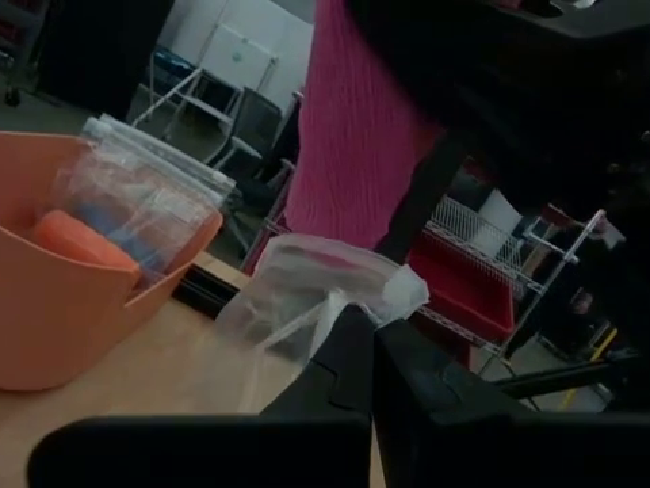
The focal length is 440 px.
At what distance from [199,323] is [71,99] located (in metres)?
4.157

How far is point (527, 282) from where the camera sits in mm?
2030

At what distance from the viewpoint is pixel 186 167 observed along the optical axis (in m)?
0.496

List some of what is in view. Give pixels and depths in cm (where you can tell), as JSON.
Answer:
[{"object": "bandage", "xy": [356, 149], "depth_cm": 13.1}, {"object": "clear bag", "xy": [327, 311]}]

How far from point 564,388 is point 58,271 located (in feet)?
1.788

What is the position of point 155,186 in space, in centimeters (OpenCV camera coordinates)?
(-18.7, -6.3, 48.2)

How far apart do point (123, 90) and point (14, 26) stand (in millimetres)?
923

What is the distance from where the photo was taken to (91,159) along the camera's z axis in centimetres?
47.4

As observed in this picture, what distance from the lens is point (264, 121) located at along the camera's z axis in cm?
315.5

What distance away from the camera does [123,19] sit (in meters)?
3.820

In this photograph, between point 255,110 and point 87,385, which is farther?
point 255,110

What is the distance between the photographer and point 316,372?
0.069 m

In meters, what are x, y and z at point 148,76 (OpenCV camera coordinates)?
(-1.866, -1.767, 4.627)

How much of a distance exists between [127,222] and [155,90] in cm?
479.0

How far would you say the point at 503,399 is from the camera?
62 mm

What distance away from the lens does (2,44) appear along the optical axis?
134.97 inches

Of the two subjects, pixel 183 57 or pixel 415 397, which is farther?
pixel 183 57

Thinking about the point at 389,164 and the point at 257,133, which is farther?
the point at 257,133
